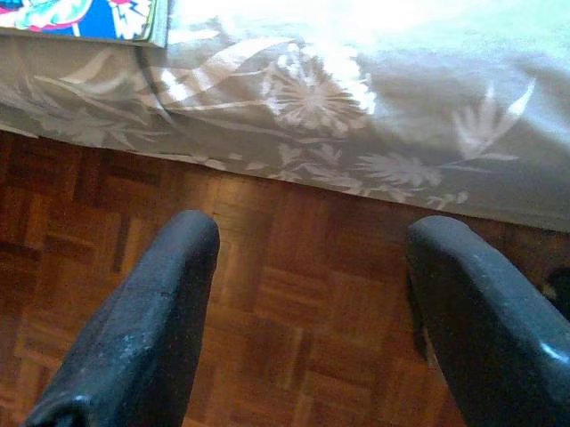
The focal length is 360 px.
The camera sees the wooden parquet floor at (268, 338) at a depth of 713 millimeters.
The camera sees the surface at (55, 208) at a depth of 817 millimeters.
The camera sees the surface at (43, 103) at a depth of 366 millimeters.
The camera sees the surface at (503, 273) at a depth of 68 millimeters.
